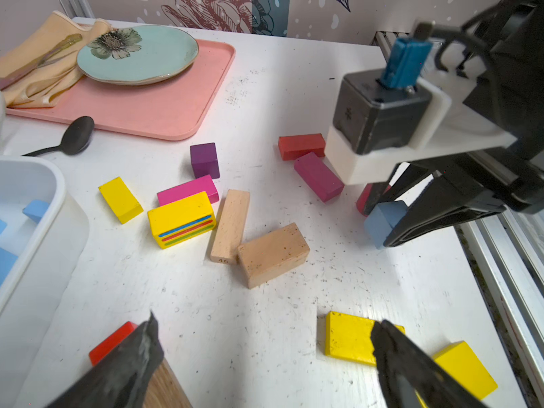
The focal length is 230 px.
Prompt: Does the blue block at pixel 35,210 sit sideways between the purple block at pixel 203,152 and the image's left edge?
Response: Yes

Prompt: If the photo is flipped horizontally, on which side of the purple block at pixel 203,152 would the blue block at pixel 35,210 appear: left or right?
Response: Right

